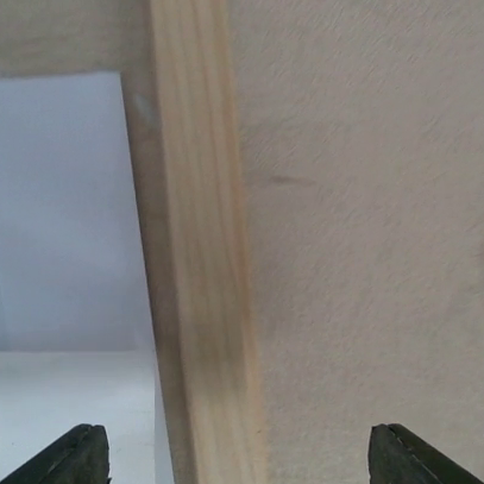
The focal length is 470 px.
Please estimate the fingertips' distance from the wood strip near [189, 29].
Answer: about 110 mm
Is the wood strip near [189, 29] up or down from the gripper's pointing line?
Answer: up
